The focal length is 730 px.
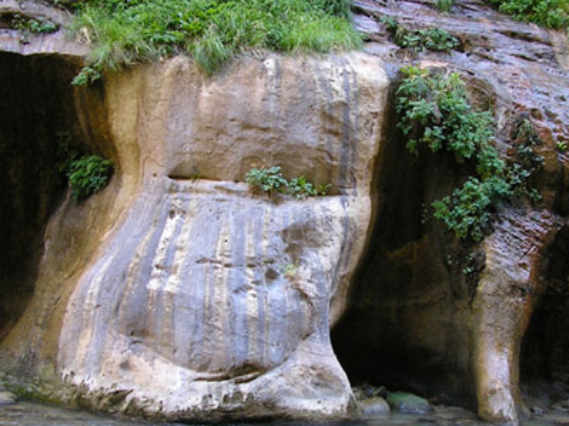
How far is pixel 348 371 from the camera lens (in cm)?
928

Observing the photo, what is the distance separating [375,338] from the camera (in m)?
9.09

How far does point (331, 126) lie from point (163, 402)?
339 cm

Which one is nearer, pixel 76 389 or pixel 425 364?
pixel 76 389

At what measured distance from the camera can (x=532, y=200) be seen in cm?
835

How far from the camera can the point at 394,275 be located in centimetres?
883

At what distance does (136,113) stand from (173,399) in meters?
3.19

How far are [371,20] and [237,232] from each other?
14.3 ft

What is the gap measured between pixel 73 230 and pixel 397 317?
3.97 metres

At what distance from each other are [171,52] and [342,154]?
2.14m

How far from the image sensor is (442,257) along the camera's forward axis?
845 cm

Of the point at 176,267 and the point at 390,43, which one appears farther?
the point at 390,43

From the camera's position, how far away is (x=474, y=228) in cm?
808

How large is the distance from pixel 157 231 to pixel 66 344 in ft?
4.55

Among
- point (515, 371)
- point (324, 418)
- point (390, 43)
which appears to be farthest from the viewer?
point (390, 43)

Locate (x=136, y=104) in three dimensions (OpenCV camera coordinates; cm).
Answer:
(-159, -116, 798)

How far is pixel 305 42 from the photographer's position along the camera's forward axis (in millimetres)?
8172

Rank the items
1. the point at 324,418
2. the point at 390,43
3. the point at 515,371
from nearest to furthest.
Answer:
the point at 324,418 < the point at 515,371 < the point at 390,43

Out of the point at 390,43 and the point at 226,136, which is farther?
the point at 390,43

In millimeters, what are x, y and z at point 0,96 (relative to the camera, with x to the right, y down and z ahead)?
(-3145, -1293, 8296)

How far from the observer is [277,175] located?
7577 millimetres

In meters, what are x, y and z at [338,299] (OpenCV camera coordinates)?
(0.58, 0.93, 7.77)

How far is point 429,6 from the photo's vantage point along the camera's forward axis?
1079 cm
